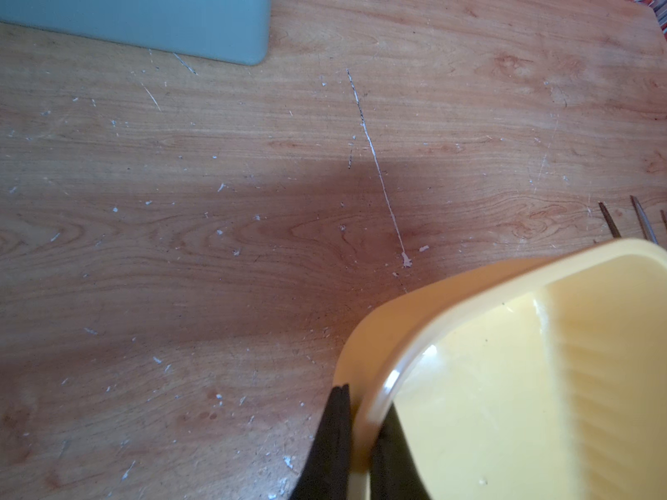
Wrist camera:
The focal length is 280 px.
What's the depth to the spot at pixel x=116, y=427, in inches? I'd say 6.6 in.
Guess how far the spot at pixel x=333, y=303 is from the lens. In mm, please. The spot at pixel x=333, y=303 sits about 206 mm away.
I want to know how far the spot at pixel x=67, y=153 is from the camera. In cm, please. It's roughly 19.3 cm from the lens.
